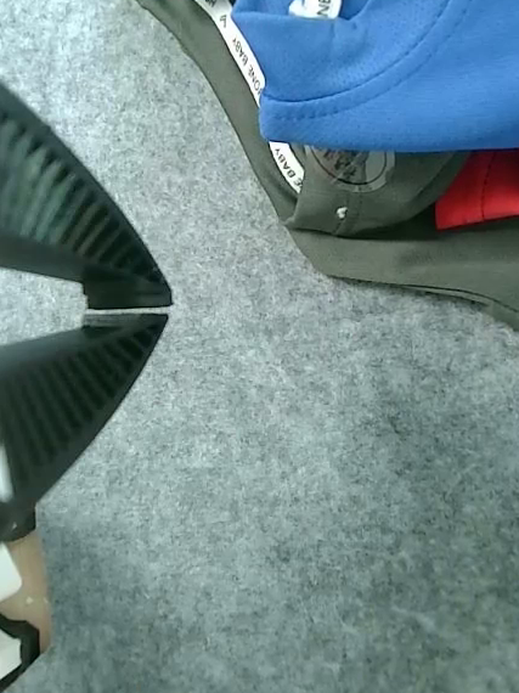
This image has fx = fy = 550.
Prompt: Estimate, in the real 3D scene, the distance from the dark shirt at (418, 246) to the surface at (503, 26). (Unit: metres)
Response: Around 0.075 metres

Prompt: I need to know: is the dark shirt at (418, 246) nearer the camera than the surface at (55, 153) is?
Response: No

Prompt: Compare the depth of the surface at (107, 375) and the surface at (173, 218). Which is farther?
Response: The surface at (173, 218)

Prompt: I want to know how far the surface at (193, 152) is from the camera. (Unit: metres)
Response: Around 0.234 metres

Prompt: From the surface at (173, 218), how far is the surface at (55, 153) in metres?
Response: Around 0.147 metres

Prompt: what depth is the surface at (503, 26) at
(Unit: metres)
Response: Around 0.134 metres

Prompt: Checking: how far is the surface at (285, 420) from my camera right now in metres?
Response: Around 0.214 metres

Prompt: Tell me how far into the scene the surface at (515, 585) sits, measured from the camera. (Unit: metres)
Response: Around 0.191 metres

